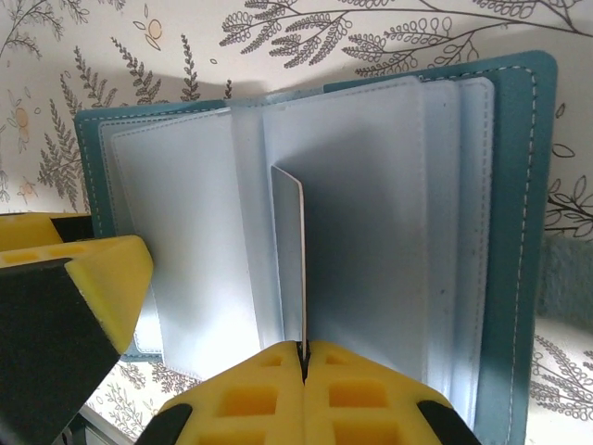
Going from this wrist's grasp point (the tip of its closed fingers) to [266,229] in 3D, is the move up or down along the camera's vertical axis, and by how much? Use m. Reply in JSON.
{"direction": "up", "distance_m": 0.033}

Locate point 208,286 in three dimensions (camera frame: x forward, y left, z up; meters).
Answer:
(0.126, 0.031, -0.023)

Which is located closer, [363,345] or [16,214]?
[363,345]

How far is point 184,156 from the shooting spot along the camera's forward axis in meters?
0.12

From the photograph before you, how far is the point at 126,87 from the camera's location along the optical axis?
16.1 cm

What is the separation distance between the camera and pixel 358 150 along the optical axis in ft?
0.30

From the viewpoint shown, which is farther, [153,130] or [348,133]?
[153,130]

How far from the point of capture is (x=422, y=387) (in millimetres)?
67

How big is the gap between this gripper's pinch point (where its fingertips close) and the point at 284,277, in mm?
25

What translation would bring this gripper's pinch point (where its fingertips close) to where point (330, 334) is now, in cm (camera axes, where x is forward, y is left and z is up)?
(1.0, -0.8, 0.4)

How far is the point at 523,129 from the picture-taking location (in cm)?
8.4

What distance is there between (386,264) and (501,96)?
48 mm

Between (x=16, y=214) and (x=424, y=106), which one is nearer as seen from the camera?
(x=424, y=106)

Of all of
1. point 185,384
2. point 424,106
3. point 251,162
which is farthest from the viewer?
point 185,384

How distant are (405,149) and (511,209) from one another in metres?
0.03

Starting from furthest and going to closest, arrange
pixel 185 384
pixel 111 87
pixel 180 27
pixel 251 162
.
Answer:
pixel 185 384 > pixel 111 87 > pixel 180 27 > pixel 251 162

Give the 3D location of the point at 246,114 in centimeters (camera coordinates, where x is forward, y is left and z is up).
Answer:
(10.8, 1.6, 3.2)

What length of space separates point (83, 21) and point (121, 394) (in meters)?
0.21

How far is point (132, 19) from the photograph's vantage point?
150mm

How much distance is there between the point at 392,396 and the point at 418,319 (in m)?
0.03

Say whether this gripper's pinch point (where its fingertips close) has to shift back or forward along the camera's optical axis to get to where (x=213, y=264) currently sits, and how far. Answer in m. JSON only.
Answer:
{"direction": "forward", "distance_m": 0.029}

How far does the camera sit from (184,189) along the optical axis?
12.3cm

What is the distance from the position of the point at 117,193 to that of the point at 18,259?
0.04 meters

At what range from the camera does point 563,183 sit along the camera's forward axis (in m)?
0.09

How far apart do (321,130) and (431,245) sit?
0.132ft

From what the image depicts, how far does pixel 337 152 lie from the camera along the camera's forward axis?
93 mm

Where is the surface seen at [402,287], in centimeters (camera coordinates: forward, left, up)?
(9.2, -2.6, -1.7)
